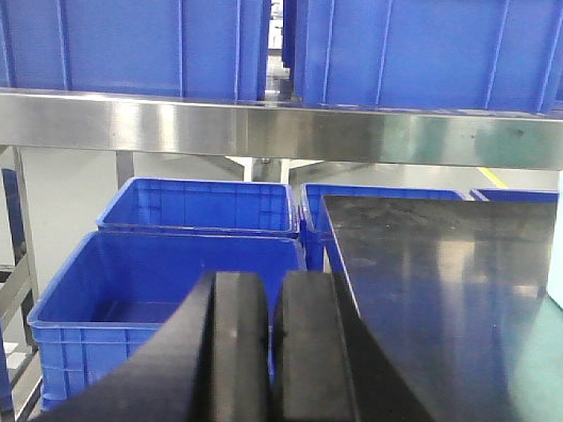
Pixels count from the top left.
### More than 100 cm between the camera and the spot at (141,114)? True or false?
false

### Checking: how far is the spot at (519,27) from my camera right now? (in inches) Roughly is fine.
25

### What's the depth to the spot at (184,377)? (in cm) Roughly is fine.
8

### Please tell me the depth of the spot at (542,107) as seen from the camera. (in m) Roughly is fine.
0.66

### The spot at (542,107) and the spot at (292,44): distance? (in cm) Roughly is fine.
32

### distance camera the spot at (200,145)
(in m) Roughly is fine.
0.59

